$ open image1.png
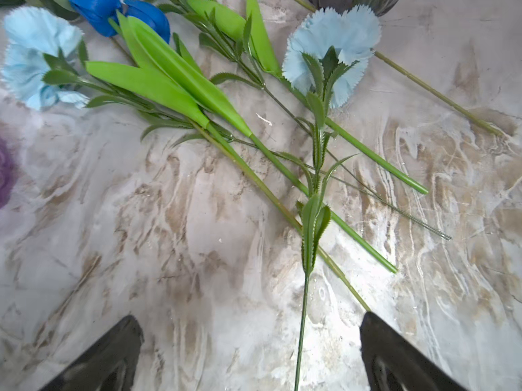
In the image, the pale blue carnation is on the right.
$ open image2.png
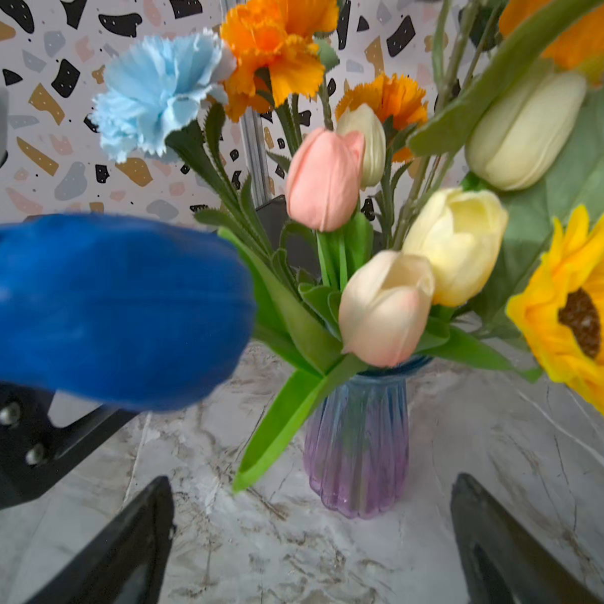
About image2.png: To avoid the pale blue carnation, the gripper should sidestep right.
